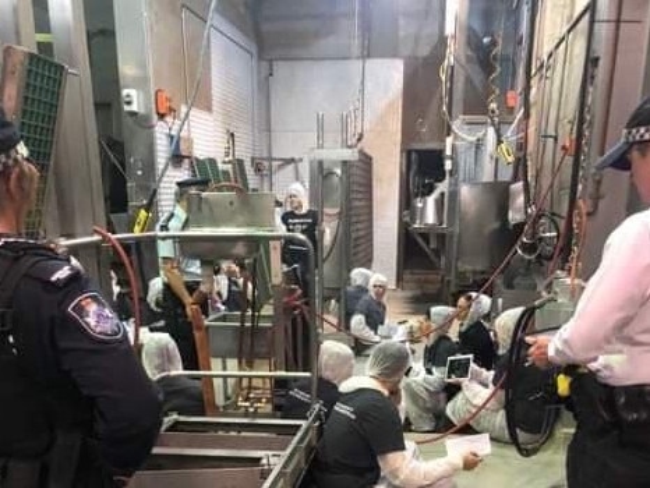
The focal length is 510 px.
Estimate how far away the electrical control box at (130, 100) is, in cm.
446.1
